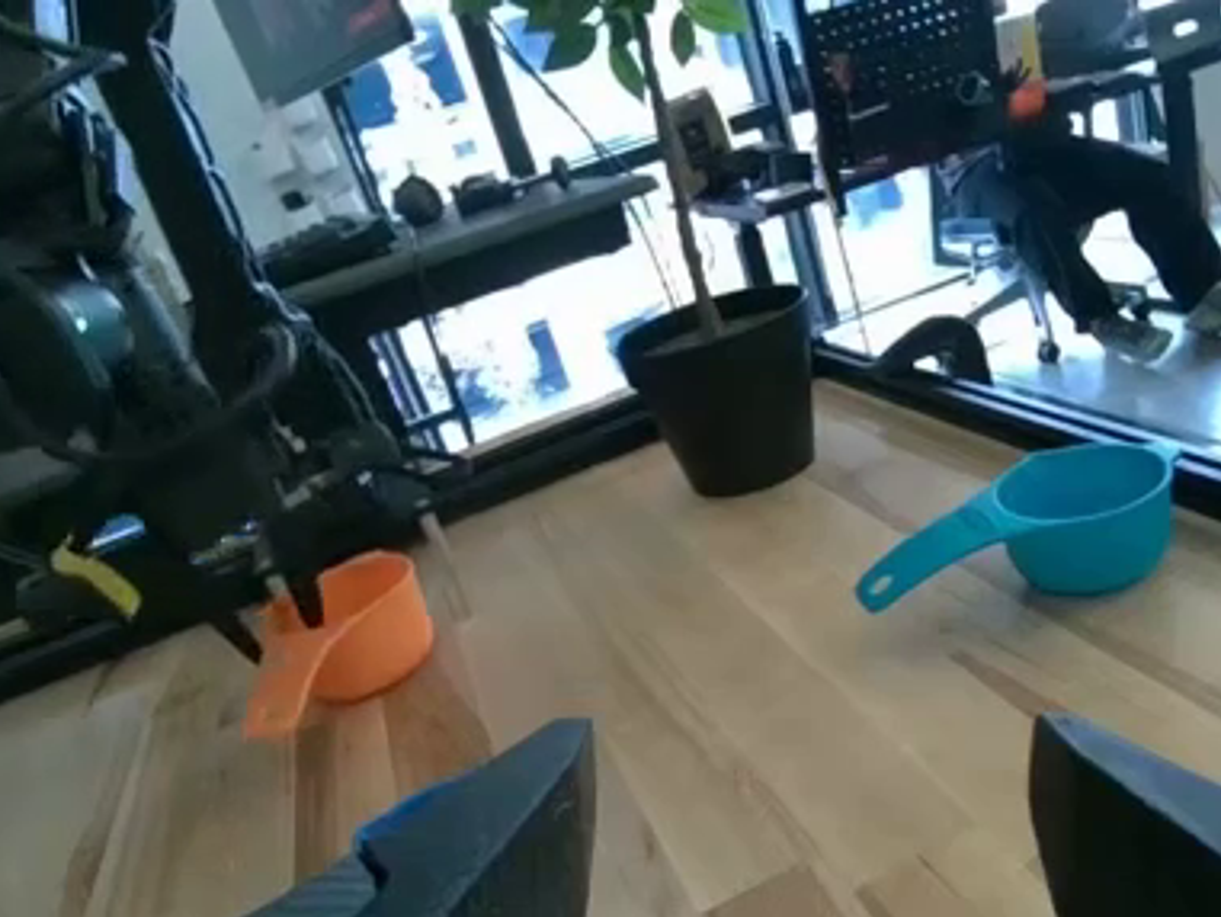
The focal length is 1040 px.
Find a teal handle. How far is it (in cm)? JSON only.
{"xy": [975, 527], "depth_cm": 41.8}
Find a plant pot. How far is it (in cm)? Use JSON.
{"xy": [725, 386], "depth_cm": 59.3}
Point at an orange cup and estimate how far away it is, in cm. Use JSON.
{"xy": [341, 658], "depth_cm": 51.6}
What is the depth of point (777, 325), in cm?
58.9
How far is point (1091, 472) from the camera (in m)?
0.445
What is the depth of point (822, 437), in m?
0.675
